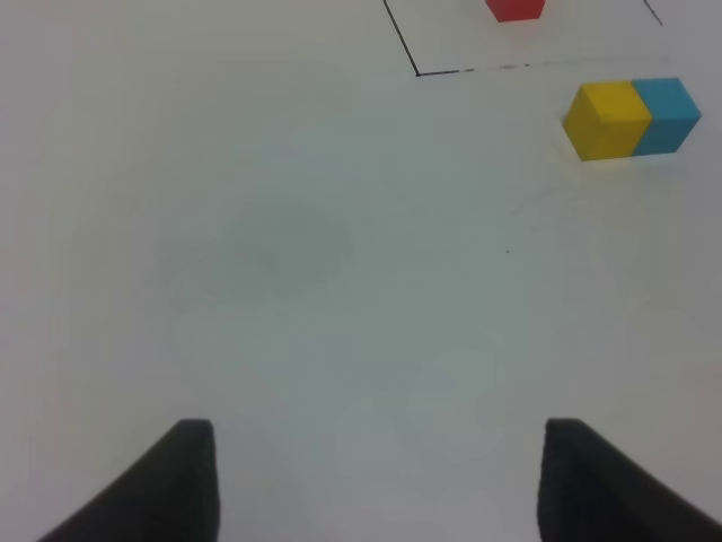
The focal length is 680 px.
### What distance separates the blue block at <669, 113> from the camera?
467 mm

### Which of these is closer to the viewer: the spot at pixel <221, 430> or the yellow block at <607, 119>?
the spot at pixel <221, 430>

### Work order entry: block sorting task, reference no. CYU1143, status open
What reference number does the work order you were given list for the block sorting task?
CYU1143

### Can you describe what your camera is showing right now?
I see a pale, mostly empty surface with a yellow block and a blue block side by side at the upper right, part of a red block at the top edge, some thin black lines, and my two dark gripper fingers at the bottom.

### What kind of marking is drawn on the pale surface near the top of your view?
Thin black lines meeting at a corner

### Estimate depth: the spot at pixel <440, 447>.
356 mm

